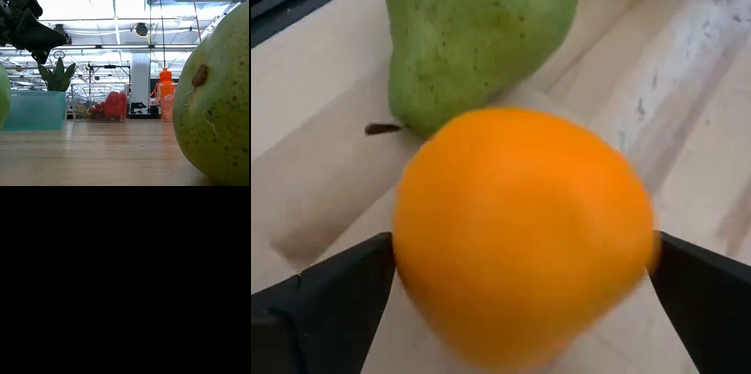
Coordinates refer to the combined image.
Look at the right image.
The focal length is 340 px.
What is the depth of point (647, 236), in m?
0.088
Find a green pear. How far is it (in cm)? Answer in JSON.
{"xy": [475, 52], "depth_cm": 11.9}
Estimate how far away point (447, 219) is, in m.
0.081
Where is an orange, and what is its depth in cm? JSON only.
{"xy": [522, 234], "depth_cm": 7.7}
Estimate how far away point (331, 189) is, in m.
0.134
